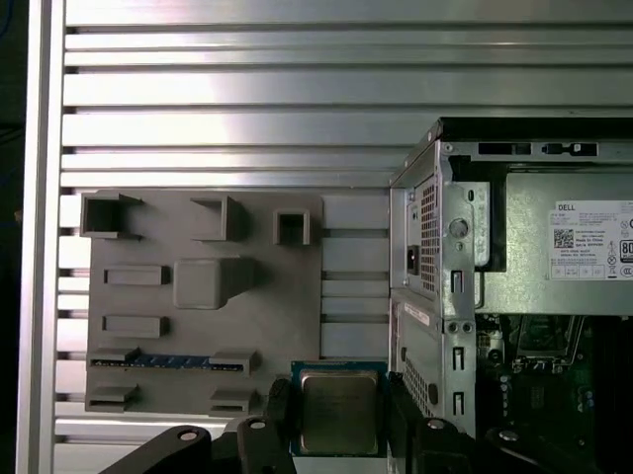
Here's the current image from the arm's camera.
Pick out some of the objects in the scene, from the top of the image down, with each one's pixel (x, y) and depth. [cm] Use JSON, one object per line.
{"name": "silver power supply unit", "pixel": [511, 244], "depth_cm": 20.7}
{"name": "blue RAM stick", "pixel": [162, 361], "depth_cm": 34.7}

